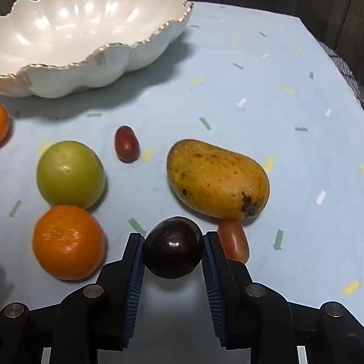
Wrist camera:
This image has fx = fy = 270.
- If you measured from the camera, would pixel (354, 156) or the mango at (217, 178) be closer?
- the mango at (217, 178)
- How far is the dark plum at (173, 246) from where the picture was taken in m?
- approx. 0.107 m
- how far away is pixel (241, 241) from the camera in this shot
I need it in m.
- approx. 0.157 m
- How far does the camera sit from pixel (178, 252) in m?
- approx. 0.107 m
- Distance of pixel (96, 159) from the lens in m?
- approx. 0.168 m
- What's the depth of pixel (344, 121) in this frame in m?
- approx. 0.236 m
- Tell me the distance from the camera to pixel (325, 8). I need it in m.
- approx. 0.354 m
